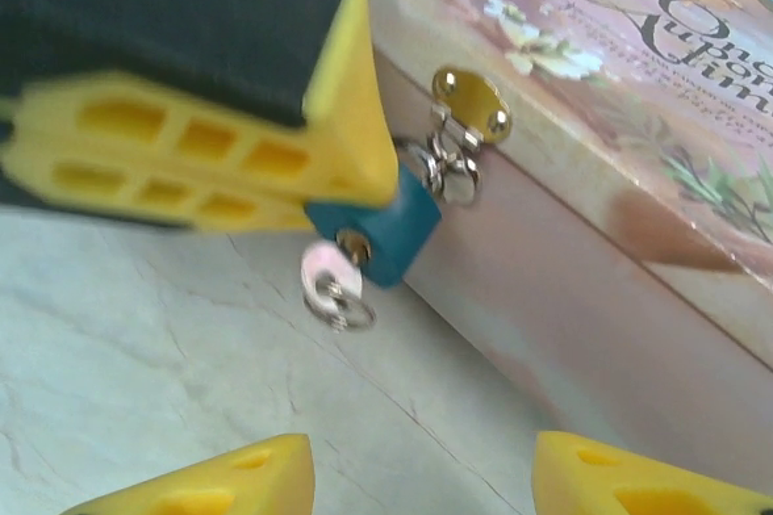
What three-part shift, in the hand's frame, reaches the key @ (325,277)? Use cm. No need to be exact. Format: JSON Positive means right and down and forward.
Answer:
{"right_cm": -2, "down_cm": -3, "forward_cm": 2}
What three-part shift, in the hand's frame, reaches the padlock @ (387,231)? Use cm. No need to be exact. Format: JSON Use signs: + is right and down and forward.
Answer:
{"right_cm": -1, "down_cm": -3, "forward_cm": 3}
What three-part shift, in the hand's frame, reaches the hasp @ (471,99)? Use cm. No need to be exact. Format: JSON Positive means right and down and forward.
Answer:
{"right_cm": 1, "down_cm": -5, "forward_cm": 6}
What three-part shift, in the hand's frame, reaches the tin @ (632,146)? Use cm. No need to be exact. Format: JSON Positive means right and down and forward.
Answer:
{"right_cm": 5, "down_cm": -5, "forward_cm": 5}
